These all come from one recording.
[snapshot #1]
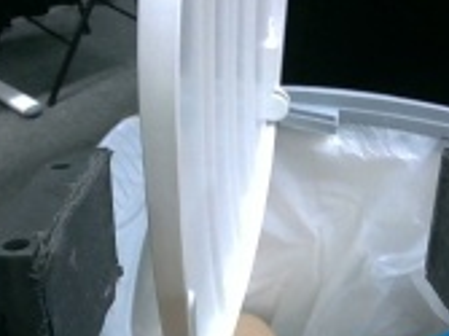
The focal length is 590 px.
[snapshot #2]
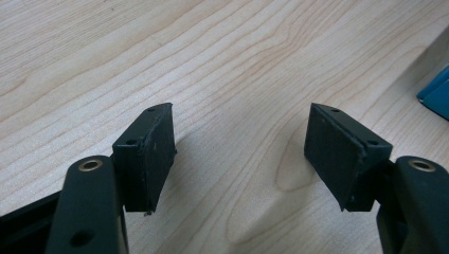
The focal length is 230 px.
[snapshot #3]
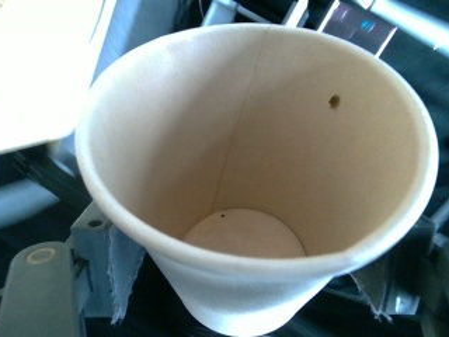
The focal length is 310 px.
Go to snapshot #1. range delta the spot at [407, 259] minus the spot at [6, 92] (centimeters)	-171
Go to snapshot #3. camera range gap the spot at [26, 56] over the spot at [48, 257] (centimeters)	21
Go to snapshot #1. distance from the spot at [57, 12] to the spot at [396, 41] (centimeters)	200
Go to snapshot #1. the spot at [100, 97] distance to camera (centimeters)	207
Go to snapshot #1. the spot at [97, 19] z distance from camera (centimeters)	260
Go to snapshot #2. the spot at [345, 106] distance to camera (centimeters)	12
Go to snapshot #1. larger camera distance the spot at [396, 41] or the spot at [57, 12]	spot at [57, 12]
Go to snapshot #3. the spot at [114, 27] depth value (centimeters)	143
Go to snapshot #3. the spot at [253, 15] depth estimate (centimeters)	172
